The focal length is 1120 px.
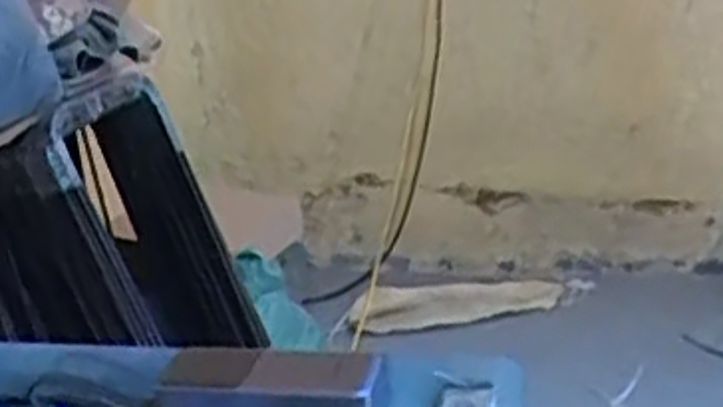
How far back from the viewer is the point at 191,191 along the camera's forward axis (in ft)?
5.90

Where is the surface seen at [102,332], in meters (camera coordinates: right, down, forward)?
(-0.389, 0.194, 1.656)

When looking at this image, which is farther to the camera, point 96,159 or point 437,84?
point 437,84

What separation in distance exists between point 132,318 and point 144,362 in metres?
0.94

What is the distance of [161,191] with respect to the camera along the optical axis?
1821 mm

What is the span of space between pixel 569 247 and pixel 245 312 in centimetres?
113.1

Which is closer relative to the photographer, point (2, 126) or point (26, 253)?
point (2, 126)

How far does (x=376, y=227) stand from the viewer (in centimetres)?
281.4

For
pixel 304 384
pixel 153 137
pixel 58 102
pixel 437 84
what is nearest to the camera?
pixel 304 384

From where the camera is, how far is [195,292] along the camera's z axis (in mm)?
1869

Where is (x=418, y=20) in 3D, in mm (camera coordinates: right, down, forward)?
(115, -376, 2308)

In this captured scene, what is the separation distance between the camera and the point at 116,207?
194.5cm

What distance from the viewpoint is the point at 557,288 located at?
262.6cm

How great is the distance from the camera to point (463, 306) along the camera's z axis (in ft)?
8.54

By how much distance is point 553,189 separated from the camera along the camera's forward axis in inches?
109.14

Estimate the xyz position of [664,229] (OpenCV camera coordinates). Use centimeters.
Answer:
(71.3, 6.0, 272.5)

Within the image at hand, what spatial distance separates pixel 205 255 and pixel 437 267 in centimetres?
107.4

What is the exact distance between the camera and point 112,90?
1669 millimetres

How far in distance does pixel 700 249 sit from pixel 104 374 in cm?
218.2

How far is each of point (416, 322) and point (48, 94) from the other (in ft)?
4.14

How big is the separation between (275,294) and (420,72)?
25.90 inches

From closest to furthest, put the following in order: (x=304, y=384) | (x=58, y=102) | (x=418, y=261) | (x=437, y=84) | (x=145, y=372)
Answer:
(x=304, y=384) < (x=145, y=372) < (x=58, y=102) < (x=437, y=84) < (x=418, y=261)

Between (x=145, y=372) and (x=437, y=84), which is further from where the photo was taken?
(x=437, y=84)
